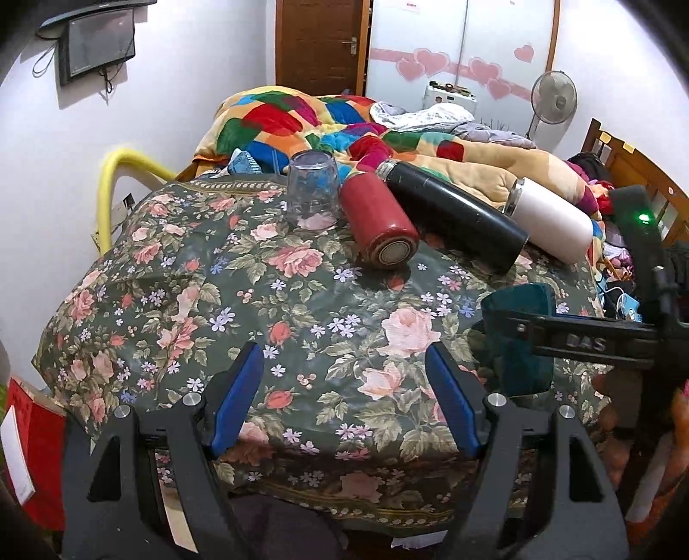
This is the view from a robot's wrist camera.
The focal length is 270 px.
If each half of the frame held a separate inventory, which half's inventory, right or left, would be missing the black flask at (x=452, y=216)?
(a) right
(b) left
b
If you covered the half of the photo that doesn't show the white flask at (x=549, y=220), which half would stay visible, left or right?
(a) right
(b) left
a
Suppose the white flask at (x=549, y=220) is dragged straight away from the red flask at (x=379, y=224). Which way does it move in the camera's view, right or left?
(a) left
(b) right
b
